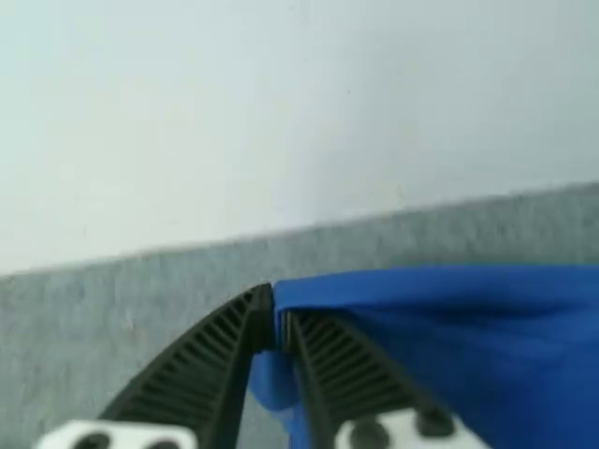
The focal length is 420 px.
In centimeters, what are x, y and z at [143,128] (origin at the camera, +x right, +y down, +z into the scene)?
(-9.4, -5.9, 25.7)

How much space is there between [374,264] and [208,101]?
157 mm

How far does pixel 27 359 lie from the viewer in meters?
0.297

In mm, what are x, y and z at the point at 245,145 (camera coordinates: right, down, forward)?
(-34, -52, 272)

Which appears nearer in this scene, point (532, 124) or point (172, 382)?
point (172, 382)

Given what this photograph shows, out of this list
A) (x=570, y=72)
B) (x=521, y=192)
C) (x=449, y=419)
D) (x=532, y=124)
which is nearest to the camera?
(x=449, y=419)

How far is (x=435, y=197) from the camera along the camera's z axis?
1.054ft

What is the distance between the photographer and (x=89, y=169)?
27.8 cm

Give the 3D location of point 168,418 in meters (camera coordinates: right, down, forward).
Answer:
(-0.025, 0.037, 0.081)

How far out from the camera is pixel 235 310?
0.121m

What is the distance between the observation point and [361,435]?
0.074 m

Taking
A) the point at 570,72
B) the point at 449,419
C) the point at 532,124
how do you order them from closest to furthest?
the point at 449,419 < the point at 570,72 < the point at 532,124

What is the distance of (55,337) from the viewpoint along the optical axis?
305mm

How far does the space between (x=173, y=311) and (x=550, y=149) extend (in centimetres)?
28.9

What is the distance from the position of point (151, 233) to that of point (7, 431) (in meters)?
0.157

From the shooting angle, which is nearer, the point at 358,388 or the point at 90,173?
the point at 358,388

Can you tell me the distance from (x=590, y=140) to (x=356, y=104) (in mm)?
170

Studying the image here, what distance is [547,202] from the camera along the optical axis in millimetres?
313

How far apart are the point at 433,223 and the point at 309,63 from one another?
0.506 feet

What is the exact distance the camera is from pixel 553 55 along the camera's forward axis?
0.242 meters

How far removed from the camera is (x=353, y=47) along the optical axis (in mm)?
230

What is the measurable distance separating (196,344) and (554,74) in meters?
0.260

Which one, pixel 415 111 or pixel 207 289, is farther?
pixel 207 289
